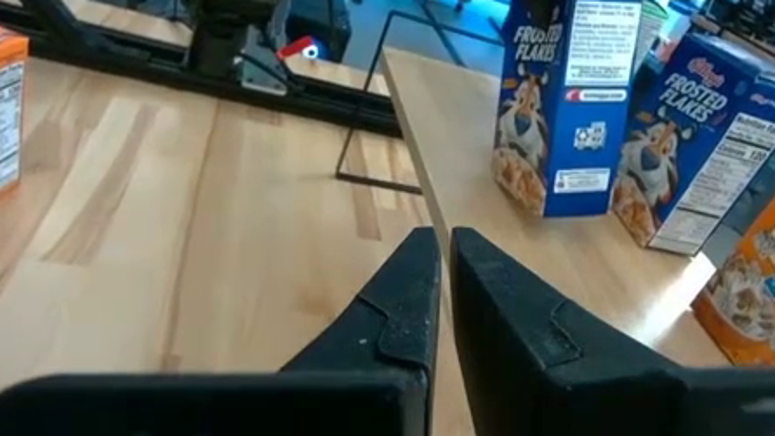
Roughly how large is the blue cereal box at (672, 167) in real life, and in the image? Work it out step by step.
Real span ≈ 12.4 cm
Endpoints: (626, 227), (756, 59)
Apparent span = √((756 - 626)² + (227 - 59)²) = 212 px
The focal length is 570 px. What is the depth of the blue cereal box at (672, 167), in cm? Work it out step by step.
Distance = focal length · real span / apparent span = 570 · 12.4 / 212 = 33.3 cm
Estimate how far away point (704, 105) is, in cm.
32.9
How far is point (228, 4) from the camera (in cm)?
57.5
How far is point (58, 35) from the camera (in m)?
0.583
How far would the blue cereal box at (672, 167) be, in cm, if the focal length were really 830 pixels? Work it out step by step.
Distance = focal length · real span / apparent span = 830 · 12.4 / 212 = 48.5 cm
